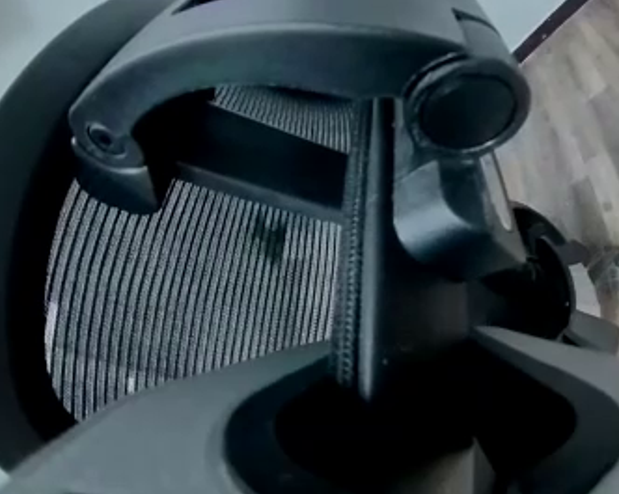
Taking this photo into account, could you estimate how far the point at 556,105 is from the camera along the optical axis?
779 mm

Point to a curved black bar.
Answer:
[301,32]

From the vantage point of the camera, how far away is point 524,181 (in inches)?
38.45

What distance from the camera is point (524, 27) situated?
813 millimetres

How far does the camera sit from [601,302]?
2.003ft

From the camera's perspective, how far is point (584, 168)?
0.67 meters

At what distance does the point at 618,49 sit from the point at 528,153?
607 mm

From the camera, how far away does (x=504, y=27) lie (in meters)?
0.86

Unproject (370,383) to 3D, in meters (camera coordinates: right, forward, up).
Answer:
(0.013, 0.067, -0.034)

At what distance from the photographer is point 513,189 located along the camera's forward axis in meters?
1.04

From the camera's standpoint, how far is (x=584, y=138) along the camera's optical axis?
0.66 meters

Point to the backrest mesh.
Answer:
(159,265)

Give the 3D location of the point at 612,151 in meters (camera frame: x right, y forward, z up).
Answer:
(1.010, 0.550, 0.297)
